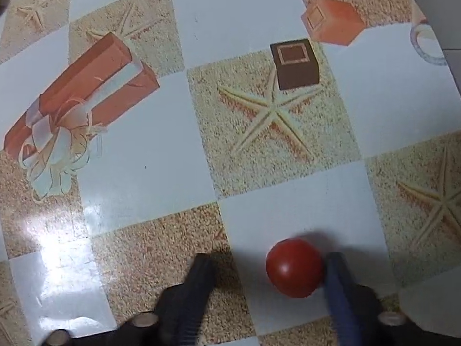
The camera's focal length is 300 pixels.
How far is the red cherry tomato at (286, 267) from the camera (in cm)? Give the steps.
Actual size ≈ 2.2 cm
Edges: (265, 267), (323, 267)
Size in pixels = 323 − 265 = 58 px
Depth = focal length × actual size ÷ size in pixels = 300 × 2.2 ÷ 58 = 11.4 cm
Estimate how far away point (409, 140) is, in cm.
12.7
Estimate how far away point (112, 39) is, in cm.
13.4
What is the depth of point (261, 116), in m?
0.130
